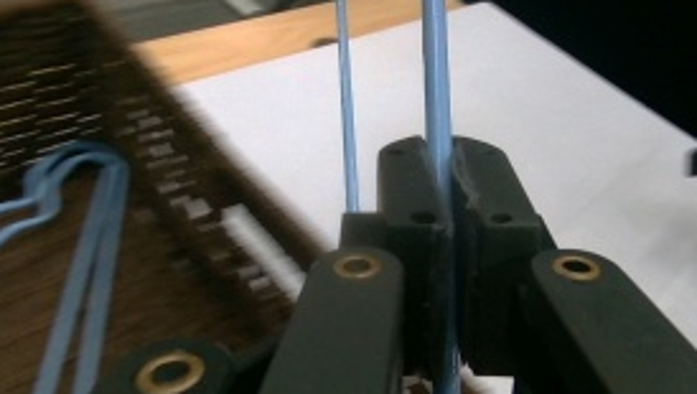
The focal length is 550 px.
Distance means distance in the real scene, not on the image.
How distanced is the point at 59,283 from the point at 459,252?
302mm

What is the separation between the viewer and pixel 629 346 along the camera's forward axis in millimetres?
60

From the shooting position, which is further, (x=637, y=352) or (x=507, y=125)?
(x=507, y=125)

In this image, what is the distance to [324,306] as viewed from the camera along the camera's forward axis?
7.1 centimetres

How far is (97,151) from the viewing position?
391 millimetres

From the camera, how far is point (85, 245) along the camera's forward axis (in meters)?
0.35

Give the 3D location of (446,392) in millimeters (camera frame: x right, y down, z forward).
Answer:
(17, 34, 93)

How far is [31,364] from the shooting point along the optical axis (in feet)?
0.96

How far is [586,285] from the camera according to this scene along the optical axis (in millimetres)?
72

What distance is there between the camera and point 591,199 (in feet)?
1.59

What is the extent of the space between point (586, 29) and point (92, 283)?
832 mm

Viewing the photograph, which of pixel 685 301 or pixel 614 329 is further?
pixel 685 301

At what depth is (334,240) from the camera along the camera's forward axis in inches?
15.57

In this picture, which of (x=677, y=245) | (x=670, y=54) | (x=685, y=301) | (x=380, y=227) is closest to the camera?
(x=380, y=227)

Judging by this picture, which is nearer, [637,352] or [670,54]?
[637,352]

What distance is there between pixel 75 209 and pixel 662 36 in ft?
2.63

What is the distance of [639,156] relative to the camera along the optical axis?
0.55 m

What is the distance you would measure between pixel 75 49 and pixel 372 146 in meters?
0.23

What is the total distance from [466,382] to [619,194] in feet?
1.22

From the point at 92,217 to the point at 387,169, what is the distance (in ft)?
1.01

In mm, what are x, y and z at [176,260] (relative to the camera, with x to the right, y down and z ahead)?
(-106, 40, 355)

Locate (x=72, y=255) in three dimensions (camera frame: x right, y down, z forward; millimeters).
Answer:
(-164, 36, 345)

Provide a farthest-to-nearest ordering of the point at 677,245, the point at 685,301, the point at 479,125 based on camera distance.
the point at 479,125 > the point at 677,245 > the point at 685,301
